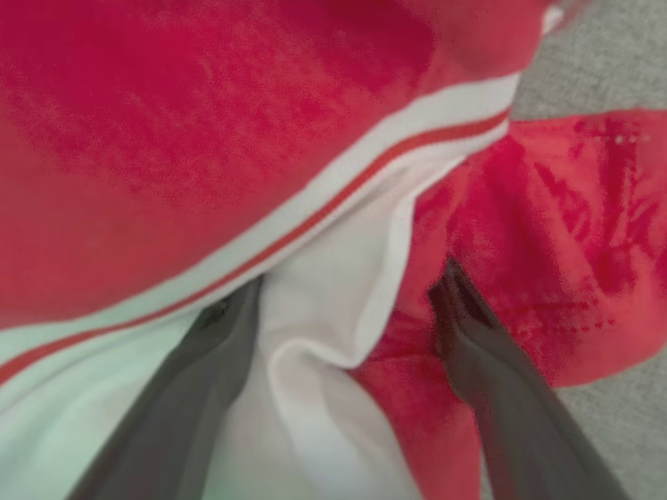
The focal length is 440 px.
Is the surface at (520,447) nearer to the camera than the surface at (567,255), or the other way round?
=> The surface at (520,447).
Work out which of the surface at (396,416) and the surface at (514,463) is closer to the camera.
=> The surface at (514,463).
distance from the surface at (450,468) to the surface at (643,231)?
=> 6.5 centimeters.
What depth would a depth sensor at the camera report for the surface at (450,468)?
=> 9.6 centimeters.
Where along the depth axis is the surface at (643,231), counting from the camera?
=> 9.0 centimeters.
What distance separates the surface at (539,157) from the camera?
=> 9.1 centimeters.
